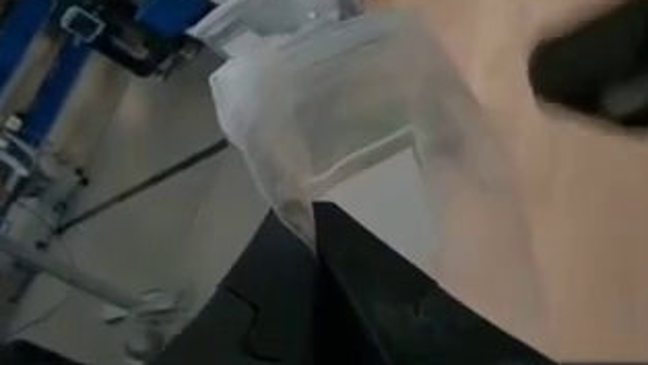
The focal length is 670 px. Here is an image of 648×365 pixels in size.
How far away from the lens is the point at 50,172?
459.2 centimetres

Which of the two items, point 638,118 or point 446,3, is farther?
point 446,3

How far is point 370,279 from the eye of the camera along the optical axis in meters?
0.08

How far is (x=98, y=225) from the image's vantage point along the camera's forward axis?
389.9 centimetres

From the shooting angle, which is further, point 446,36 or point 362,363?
point 446,36

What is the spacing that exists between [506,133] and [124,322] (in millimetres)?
2729

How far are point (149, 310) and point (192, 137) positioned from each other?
3.225 ft

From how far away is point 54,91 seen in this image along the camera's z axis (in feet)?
16.59

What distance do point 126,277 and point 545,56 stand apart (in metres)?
3.14

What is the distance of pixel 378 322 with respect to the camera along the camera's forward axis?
7.1 cm

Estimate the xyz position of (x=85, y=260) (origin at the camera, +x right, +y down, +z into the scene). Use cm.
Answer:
(-136.3, 45.0, 375.1)

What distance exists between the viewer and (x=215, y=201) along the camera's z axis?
275.1cm

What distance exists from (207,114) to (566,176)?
3057 millimetres

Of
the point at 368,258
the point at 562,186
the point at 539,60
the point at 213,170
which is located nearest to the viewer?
the point at 368,258

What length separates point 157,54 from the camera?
4.08 meters

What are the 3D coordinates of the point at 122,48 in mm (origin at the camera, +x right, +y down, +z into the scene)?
(-1275, -846, 4074)

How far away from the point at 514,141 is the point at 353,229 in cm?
33.4

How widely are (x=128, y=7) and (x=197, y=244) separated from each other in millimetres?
1809

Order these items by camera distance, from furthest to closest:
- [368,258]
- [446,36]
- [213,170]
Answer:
[213,170], [446,36], [368,258]

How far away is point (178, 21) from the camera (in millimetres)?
3184

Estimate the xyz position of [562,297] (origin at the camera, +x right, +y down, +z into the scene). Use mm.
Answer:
(111, 54, 335)

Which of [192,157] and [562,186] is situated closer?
[562,186]

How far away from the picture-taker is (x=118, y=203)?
379.4 centimetres
